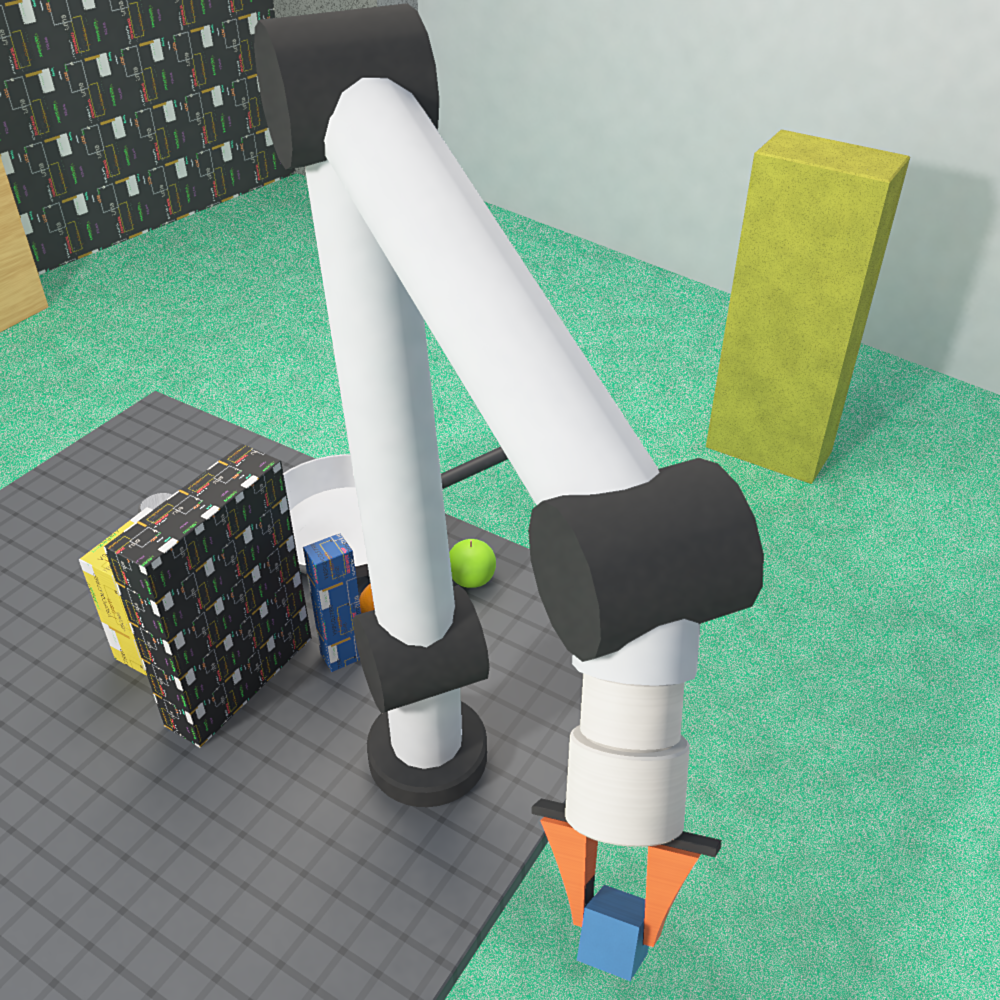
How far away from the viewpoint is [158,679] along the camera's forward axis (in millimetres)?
1116

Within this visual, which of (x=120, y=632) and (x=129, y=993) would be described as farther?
(x=120, y=632)

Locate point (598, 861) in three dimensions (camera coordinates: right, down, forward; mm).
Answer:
(177, 649, 1843)

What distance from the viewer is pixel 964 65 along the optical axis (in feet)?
8.536

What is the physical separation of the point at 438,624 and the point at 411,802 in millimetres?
238

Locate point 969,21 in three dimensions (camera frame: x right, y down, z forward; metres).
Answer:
(1.164, -1.187, 2.545)

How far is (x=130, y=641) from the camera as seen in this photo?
1.210 m

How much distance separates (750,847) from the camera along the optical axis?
1.864m

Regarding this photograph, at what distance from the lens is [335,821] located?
109.2 centimetres

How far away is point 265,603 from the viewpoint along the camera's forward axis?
3.853 feet

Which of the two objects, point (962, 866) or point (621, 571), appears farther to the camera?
point (962, 866)

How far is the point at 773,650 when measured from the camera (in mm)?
2224

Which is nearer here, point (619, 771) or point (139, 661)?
point (619, 771)

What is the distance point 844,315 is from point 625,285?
3.976ft

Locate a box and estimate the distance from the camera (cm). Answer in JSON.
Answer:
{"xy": [214, 591], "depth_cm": 108.5}

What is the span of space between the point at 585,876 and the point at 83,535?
1023 mm

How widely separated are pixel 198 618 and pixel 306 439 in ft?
5.771

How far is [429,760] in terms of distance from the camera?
1094 mm
